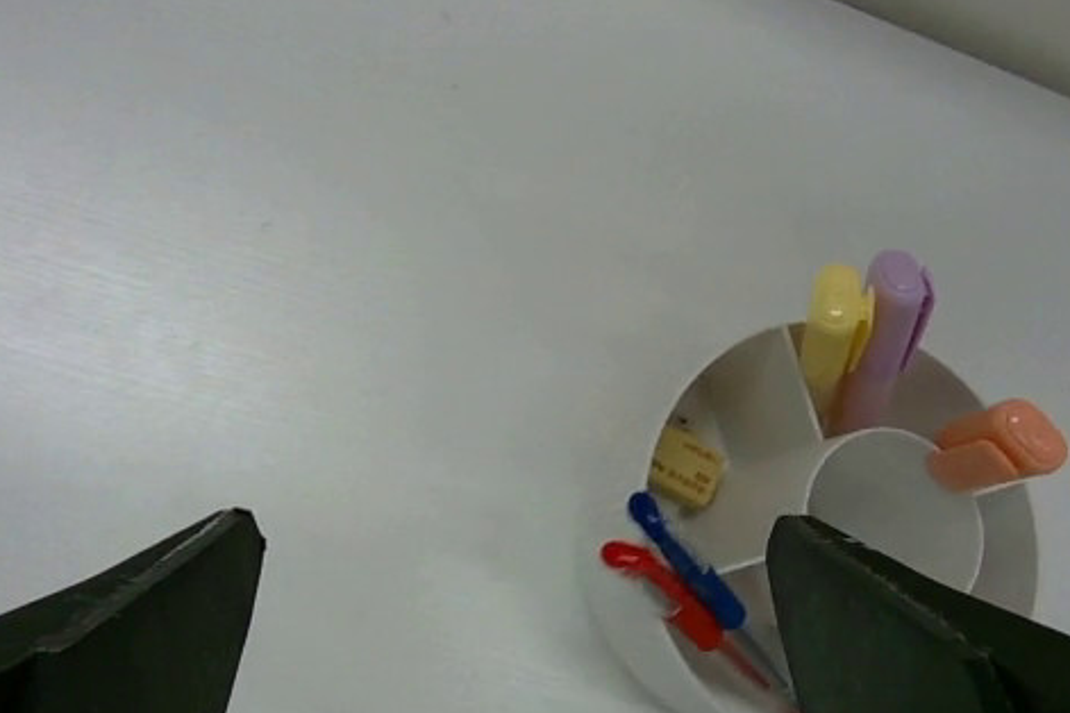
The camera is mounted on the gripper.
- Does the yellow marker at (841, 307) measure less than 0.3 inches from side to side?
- No
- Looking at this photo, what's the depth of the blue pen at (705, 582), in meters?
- Approx. 0.267 meters
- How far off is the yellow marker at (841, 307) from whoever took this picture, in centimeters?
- Approx. 27.1 centimeters
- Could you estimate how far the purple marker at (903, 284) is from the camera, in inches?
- Approx. 10.7 inches
